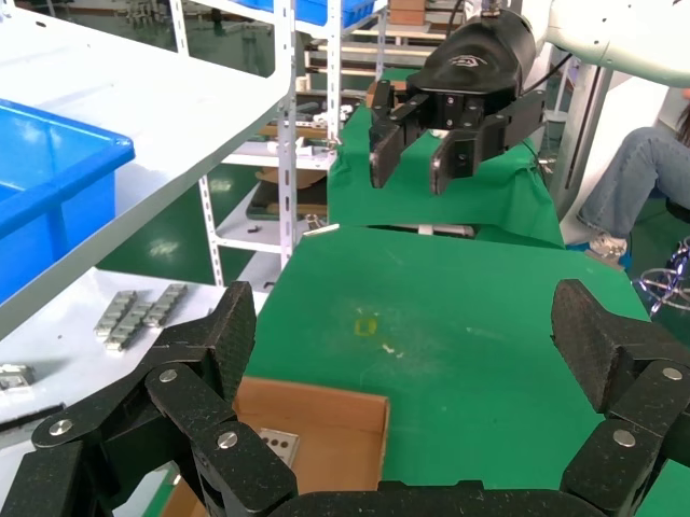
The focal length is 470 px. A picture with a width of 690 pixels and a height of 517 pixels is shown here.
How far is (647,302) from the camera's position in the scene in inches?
84.40

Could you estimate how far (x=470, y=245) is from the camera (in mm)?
890

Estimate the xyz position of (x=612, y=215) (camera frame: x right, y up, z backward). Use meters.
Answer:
(1.018, 0.162, -1.724)

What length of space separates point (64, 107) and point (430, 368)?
0.558 metres

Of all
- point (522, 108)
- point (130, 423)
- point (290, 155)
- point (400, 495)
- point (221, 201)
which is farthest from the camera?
point (221, 201)

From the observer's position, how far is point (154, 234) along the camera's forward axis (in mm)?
2359

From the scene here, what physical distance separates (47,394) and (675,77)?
95.8 cm

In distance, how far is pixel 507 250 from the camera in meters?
0.879

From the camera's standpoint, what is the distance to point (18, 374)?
74.2cm

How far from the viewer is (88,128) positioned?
0.360 metres

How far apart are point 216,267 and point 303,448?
1.480 meters

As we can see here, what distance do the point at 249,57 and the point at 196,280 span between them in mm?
2939

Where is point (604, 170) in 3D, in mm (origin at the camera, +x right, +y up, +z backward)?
(990, 336, -1735)

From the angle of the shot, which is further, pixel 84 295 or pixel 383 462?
pixel 84 295

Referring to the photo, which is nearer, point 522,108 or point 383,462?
point 522,108

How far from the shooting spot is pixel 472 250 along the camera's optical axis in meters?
0.876

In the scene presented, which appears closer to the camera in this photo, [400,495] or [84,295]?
[400,495]

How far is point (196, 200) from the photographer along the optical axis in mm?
2646

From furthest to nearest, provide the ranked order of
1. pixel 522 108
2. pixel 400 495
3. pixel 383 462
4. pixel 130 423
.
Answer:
pixel 383 462 > pixel 522 108 > pixel 130 423 > pixel 400 495

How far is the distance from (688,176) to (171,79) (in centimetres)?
172.8

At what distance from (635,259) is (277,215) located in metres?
1.862

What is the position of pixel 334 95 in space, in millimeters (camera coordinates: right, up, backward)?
(-30, 503, -1452)

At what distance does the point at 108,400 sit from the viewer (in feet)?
0.328
